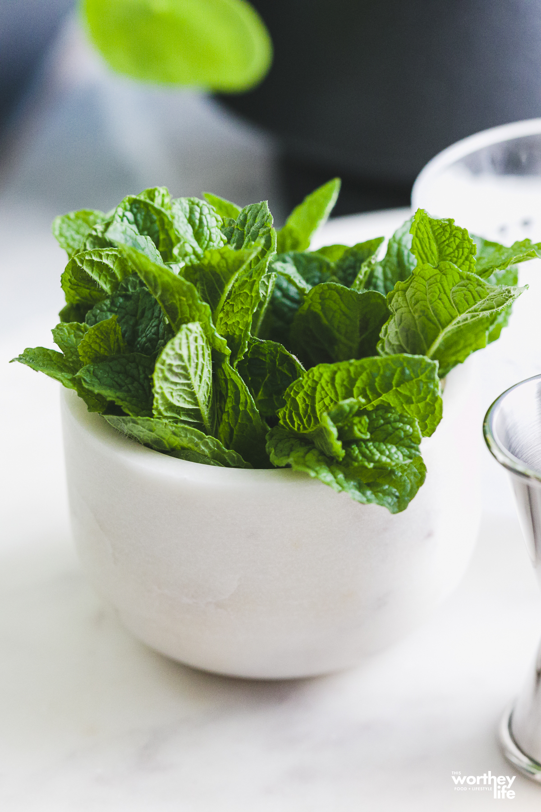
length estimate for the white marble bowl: 4 inches.
